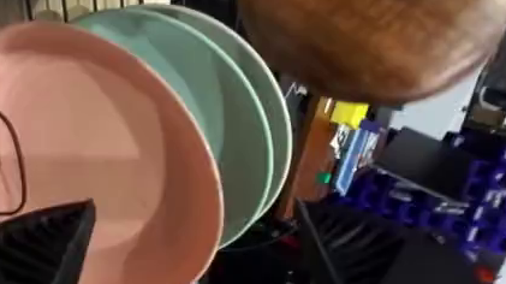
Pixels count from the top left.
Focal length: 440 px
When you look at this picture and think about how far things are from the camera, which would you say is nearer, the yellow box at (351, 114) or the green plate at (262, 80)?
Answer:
green plate
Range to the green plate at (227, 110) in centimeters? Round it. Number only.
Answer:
27
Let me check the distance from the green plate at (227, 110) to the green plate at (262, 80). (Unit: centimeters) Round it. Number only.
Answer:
3
